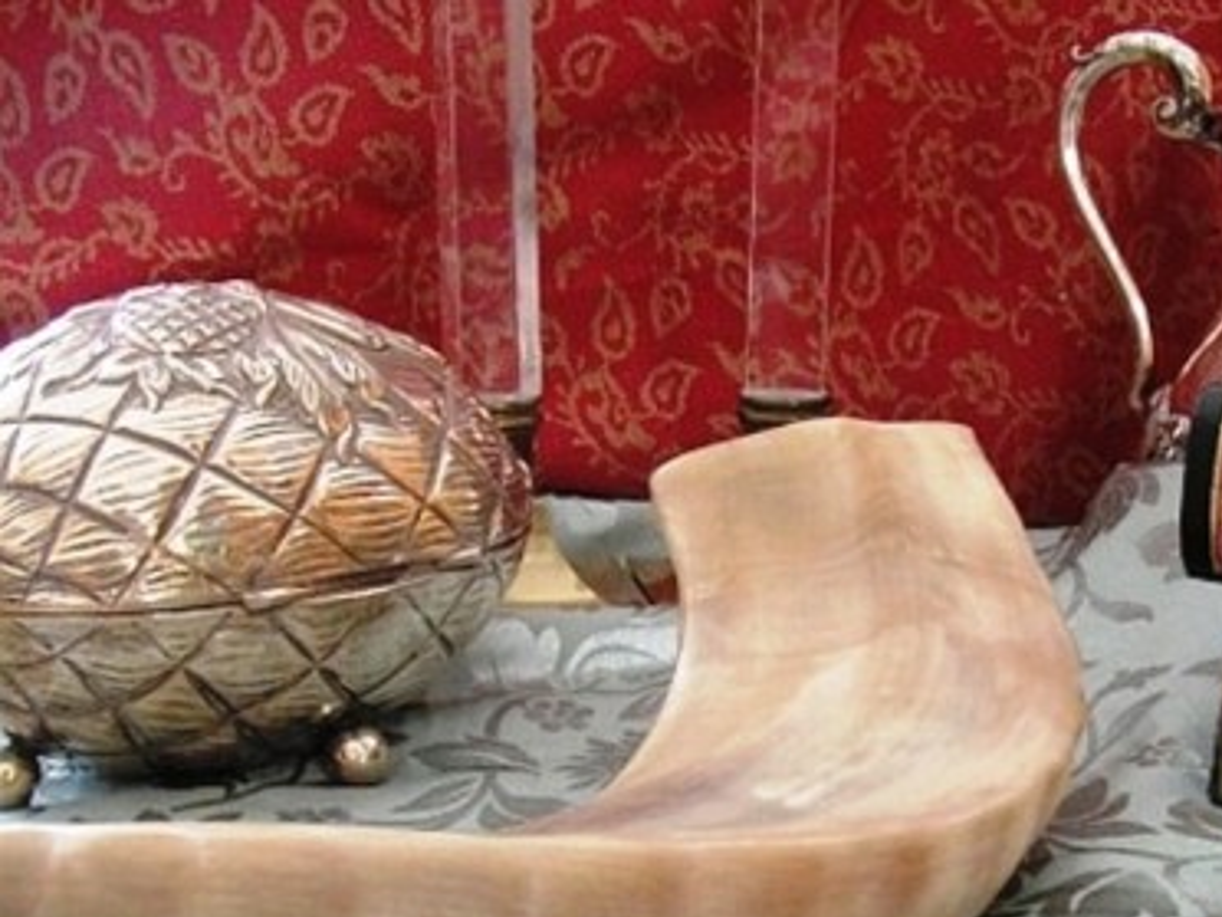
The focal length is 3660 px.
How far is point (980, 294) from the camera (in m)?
1.123
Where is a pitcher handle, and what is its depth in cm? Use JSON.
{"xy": [1167, 119], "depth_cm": 101.1}
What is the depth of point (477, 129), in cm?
97.6
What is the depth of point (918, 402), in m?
1.127
